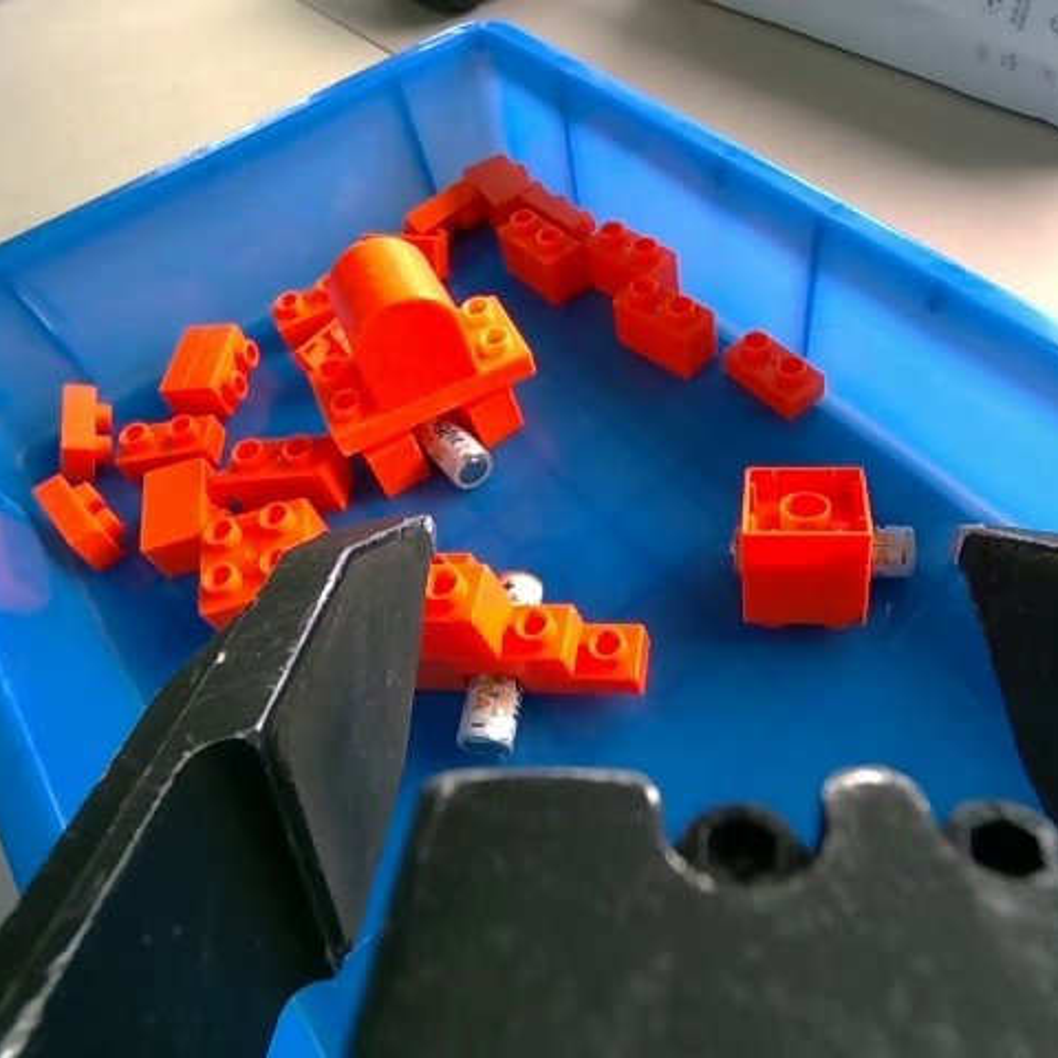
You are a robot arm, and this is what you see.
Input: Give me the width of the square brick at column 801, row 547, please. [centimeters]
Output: 3.0 cm
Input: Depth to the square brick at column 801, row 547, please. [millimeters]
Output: 188 mm
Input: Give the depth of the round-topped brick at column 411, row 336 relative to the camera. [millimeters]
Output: 226 mm
